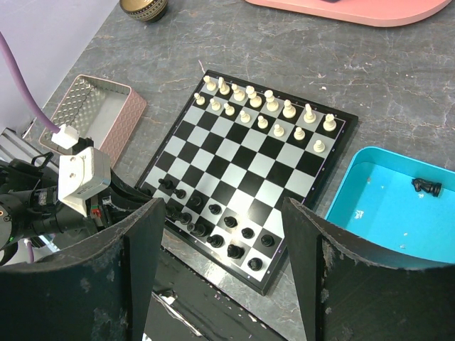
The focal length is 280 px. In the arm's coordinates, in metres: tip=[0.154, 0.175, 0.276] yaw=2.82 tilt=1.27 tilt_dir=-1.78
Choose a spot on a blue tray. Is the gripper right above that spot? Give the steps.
Blue tray: at (377, 209)
Spot straight below the gripper: (289, 248)
Error right in the image ≈ 0.118 m
Error up in the image ≈ 0.044 m
Image right, in the arm's axes = (cos(yaw), sin(yaw)) = (cos(2.82), sin(2.82)) = (-0.949, 0.316)
Image up, in the arm's axes = (-sin(yaw), cos(yaw)) = (-0.316, -0.949)
Move = error right · image right + error up · image up = 0.118 · (-0.949, 0.316) + 0.044 · (-0.316, -0.949) = (-0.126, -0.004) m
Goal = tip + move = (0.154, 0.175) + (-0.126, -0.004) = (0.028, 0.171) m
Length of the move = √((-0.126)² + (-0.004)²) = 0.126 m
Lined up (within 0.02 m)? 0.126 ≥ 0.02, so no
